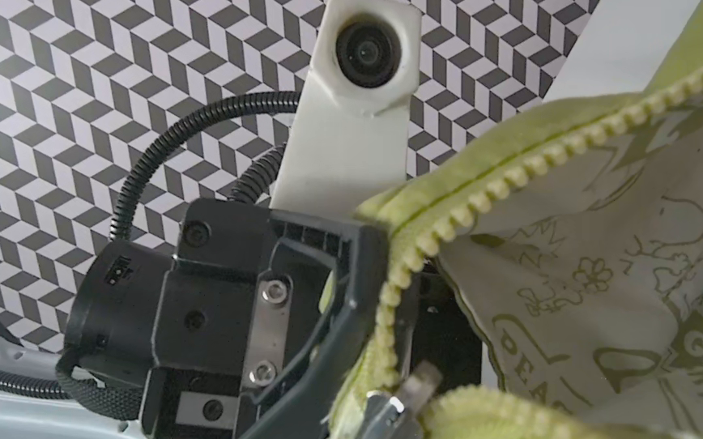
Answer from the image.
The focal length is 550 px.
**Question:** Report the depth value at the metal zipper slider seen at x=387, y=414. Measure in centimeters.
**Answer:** About 8.1cm from the camera.

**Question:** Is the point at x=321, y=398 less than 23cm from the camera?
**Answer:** Yep

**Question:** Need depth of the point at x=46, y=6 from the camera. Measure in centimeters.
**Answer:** Roughly 52.8cm from the viewpoint.

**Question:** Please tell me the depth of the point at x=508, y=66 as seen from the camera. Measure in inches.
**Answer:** About 24.0in.

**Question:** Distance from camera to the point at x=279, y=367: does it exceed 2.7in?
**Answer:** Yep

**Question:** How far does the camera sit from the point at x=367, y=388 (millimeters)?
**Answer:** Around 89mm.

